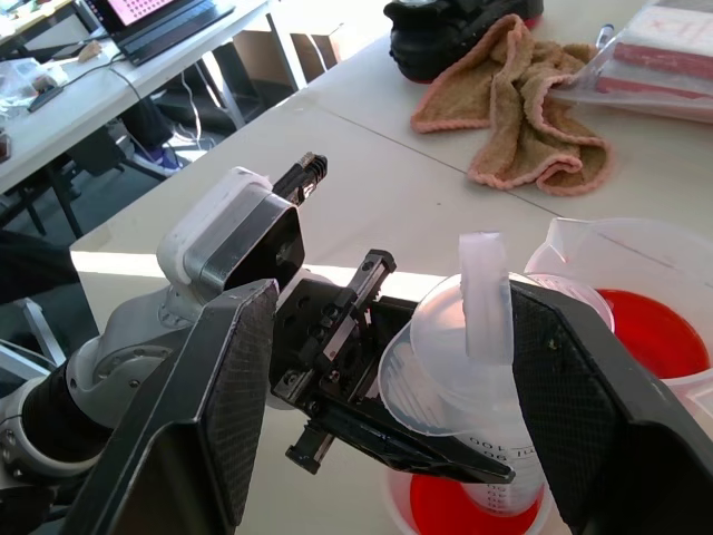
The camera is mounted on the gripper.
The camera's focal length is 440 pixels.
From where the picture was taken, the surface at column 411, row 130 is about 52.2 centimeters away.
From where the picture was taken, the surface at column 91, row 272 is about 54.2 centimeters away.
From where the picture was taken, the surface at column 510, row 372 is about 10.9 centimeters away.
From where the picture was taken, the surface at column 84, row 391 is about 23.5 centimeters away.
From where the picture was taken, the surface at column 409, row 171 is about 47.6 centimeters away.
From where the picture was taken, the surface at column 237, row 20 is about 120.2 centimeters away.
